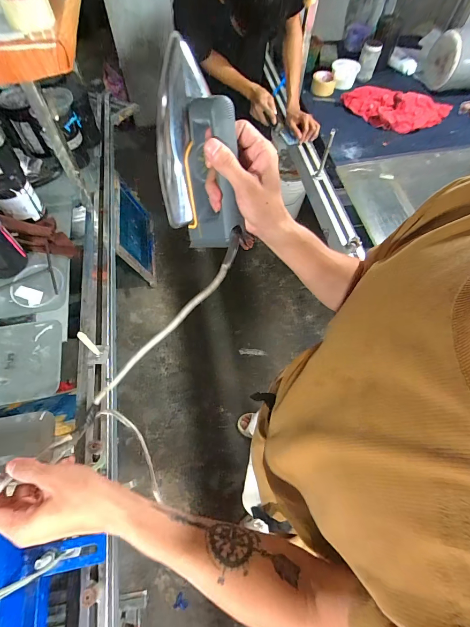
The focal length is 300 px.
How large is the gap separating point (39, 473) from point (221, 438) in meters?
1.217

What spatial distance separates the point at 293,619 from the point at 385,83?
5.835ft

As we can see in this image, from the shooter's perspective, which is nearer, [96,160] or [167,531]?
[167,531]

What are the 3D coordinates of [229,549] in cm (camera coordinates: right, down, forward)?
(-0.5, 25.1, 32.6)

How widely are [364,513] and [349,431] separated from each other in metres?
0.058

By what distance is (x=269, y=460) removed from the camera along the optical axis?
1.343ft

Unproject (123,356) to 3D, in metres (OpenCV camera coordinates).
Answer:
(-0.584, 0.223, 1.597)

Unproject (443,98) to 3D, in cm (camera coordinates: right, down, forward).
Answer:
(84.7, -87.1, 123.9)

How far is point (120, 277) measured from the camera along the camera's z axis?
172.5 cm

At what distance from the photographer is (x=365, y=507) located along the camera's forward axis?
0.228 m

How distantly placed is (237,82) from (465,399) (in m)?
1.278

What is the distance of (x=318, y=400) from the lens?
329mm

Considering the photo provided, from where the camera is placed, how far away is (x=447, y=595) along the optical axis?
0.567 feet

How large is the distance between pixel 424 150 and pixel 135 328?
59.73 inches

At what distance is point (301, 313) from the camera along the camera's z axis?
1742mm

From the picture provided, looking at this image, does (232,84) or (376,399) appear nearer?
(376,399)

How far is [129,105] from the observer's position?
1.384 metres

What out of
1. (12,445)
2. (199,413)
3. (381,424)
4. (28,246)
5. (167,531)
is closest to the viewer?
(381,424)

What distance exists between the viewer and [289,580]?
315 millimetres

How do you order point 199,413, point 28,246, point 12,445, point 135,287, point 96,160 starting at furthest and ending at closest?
point 135,287, point 199,413, point 96,160, point 28,246, point 12,445

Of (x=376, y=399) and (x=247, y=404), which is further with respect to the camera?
(x=247, y=404)

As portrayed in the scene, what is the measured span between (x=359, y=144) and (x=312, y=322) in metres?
0.900

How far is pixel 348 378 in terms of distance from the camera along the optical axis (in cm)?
29.2
